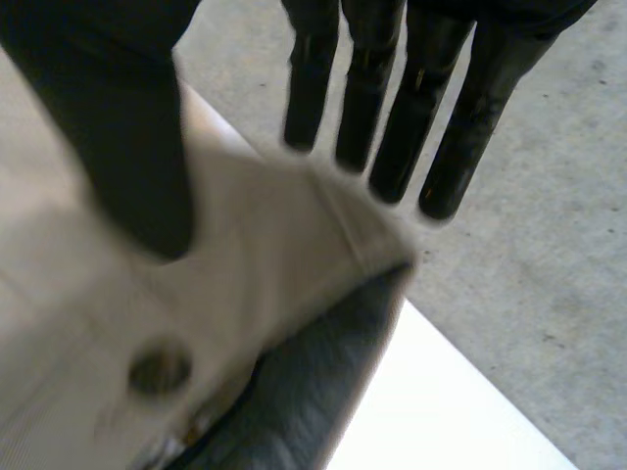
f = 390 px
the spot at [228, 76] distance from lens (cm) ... 75.1
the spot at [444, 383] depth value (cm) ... 48.6
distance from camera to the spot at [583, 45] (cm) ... 48.7
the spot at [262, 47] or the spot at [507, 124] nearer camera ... spot at [507, 124]
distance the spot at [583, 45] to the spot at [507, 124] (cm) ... 12.4
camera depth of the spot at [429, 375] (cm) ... 48.1
